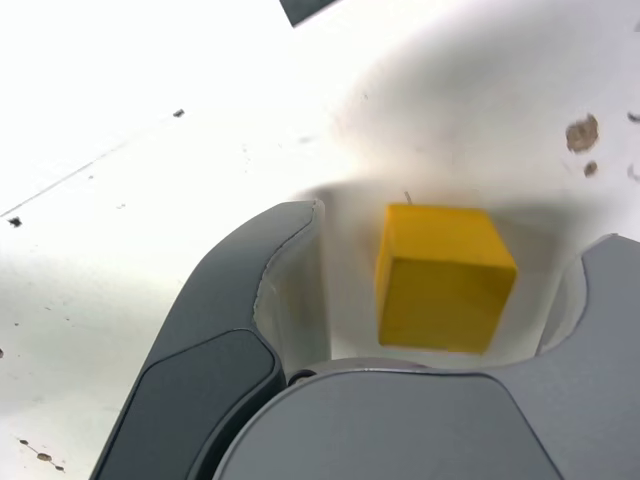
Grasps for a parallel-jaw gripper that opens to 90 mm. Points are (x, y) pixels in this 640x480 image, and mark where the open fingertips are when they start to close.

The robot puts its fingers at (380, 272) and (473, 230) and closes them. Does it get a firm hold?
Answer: No

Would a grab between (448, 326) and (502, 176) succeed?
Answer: Yes

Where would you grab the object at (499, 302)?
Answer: [[362, 316], [520, 186]]

